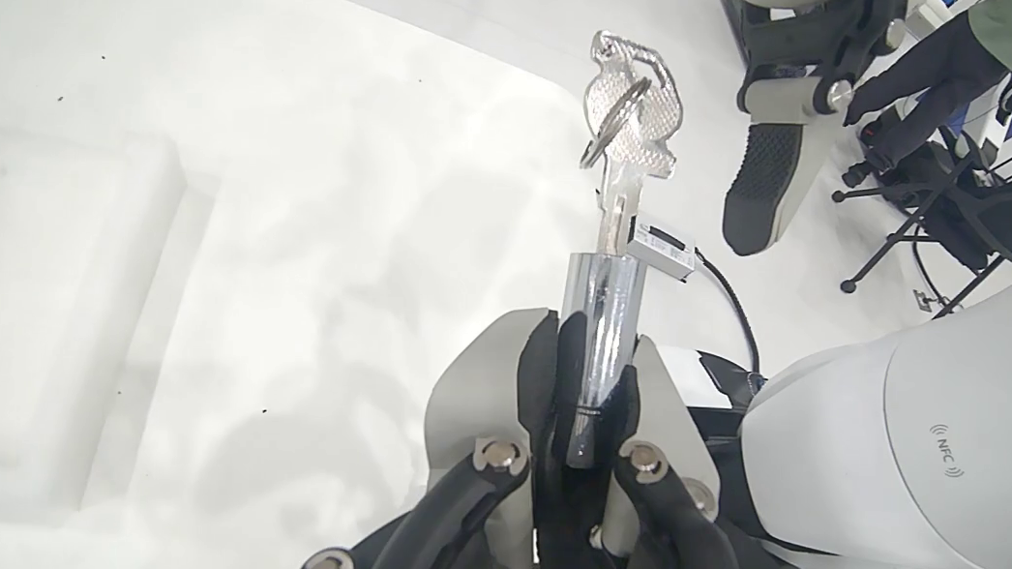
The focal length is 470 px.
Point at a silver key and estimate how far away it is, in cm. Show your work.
Position in the image: (632, 104)
Opposite edges: (612, 253), (641, 46)
Size in the image = sqrt((641 - 612)**2 + (253 - 46)**2) = 209 px
Real size ~ 4.8 cm
Depth = focal length * real size / size in the image = 470 * 4.8 / 209 = 10.8 cm
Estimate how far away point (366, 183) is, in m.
0.425
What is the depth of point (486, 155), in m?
0.504
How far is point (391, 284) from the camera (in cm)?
40.2
